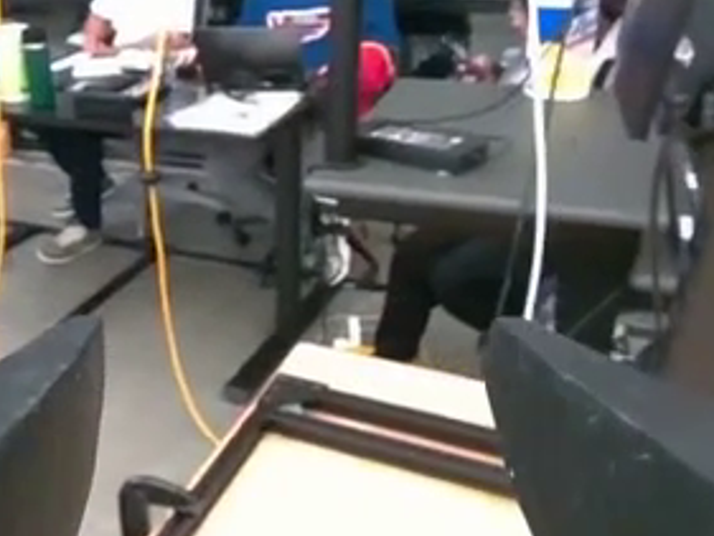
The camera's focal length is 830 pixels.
what depth is the spot at pixel 36,260 at
Tell me briefly.
Maybe 3.28 meters.
What distance separates the spot at pixel 217,240 from the camera? Tell me briefly.
I'd say 3.45 meters.
Along the viewing direction, how far away is the spot at pixel 21,87? Tell me briefly.
About 2.37 meters.
